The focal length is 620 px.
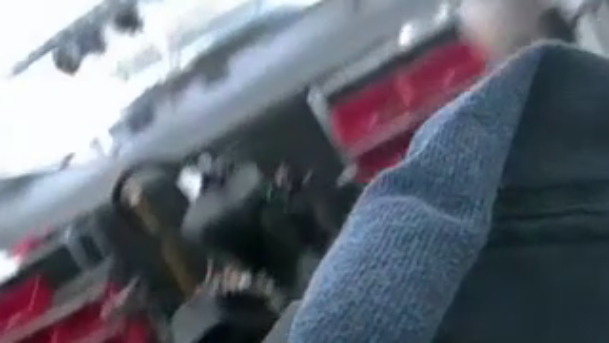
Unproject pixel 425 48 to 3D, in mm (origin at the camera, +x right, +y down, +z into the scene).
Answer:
(888, -902, 4714)

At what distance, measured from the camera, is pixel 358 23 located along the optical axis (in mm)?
4872

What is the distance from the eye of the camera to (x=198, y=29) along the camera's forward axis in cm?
470.1

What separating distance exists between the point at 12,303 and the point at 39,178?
1.078 m

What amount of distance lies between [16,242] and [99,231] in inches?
26.56

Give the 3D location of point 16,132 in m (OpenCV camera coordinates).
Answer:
(-2.321, -0.313, 4.881)

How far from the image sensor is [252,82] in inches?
193.64

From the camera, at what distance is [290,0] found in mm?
4888

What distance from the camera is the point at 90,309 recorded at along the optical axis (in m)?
4.871

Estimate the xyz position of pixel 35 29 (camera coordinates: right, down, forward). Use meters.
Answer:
(-1.823, -0.955, 4.164)

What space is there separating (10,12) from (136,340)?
2.615m

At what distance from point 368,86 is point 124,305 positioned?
8.508ft

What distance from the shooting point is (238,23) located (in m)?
4.752

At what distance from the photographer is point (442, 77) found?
4.626 m

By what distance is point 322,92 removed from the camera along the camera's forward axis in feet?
15.790

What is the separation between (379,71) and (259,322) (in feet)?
14.674

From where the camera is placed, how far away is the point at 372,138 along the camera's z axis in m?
4.633

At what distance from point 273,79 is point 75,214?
196.2 centimetres
